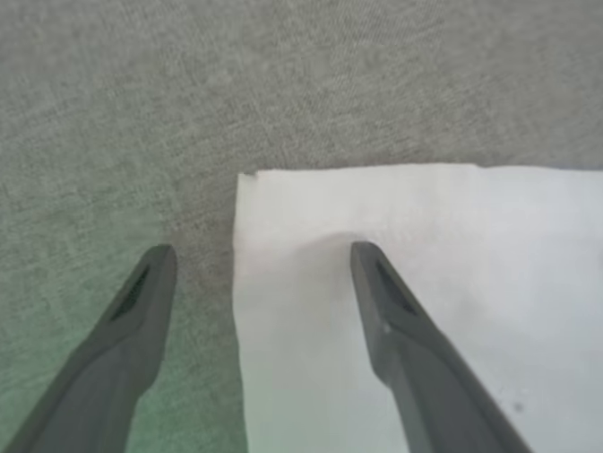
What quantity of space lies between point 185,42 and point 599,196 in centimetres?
13.1

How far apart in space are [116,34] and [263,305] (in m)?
0.09

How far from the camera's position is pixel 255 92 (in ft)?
0.42

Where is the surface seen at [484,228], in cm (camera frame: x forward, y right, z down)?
(13.0, 5.2, 0.0)

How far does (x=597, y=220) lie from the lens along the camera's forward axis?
133 mm

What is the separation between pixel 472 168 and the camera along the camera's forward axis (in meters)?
0.13

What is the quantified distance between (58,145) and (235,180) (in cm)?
5.3

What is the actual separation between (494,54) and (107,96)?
0.392ft

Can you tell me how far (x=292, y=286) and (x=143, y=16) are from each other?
0.09 meters

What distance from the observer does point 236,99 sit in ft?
0.42

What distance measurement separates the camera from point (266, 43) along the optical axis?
0.422 ft

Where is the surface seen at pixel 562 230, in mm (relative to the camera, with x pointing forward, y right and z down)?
(132, 75, 1)

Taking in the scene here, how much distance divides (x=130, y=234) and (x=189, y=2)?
0.236 ft

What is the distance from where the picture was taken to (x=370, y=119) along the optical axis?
133 millimetres

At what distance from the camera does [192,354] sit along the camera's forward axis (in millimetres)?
124

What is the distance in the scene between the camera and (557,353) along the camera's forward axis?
13.1cm

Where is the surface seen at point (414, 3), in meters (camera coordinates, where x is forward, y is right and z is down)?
(0.133, 0.035, -0.069)

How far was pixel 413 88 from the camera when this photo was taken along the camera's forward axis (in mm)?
134
